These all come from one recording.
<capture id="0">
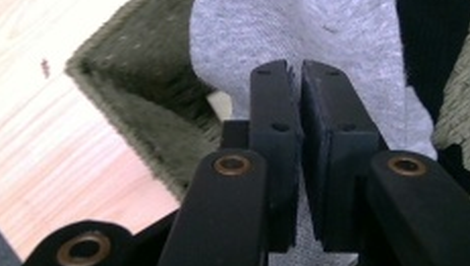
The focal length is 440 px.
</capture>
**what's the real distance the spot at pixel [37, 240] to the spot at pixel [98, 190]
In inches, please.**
2.6in.

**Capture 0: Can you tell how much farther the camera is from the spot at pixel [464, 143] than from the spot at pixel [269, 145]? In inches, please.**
7.8in.

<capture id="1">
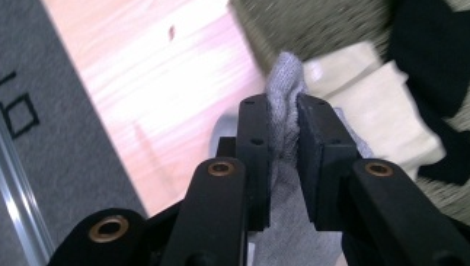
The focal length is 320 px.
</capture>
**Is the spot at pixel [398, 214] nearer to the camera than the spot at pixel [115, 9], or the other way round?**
The spot at pixel [398, 214].

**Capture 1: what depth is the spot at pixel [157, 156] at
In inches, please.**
13.1in.

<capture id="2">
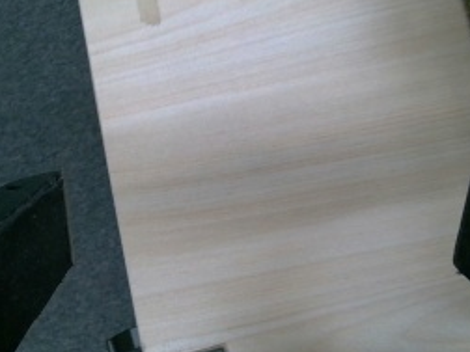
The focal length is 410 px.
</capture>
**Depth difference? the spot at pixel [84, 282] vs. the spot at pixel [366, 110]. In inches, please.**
25.3in.

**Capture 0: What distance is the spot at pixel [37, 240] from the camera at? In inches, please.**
14.0in.

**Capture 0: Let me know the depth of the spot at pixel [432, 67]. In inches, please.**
10.3in.

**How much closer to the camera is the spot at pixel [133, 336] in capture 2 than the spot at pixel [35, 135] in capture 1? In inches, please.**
32.8in.

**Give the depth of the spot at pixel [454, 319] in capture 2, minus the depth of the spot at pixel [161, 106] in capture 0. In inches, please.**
-4.2in.

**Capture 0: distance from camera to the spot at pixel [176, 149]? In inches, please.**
9.5in.

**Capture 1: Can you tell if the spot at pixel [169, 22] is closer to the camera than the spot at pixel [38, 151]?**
Yes.

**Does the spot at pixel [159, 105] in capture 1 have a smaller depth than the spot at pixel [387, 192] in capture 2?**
No.

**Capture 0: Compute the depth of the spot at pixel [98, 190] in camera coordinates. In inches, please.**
13.5in.

